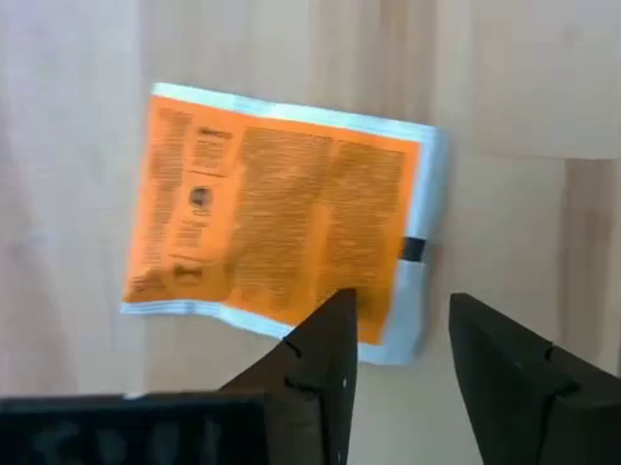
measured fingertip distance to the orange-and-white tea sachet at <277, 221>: 4.3 centimeters
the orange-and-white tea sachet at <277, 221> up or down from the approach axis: up
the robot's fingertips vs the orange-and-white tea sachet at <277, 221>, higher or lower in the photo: lower
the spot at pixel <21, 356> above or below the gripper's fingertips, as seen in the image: below
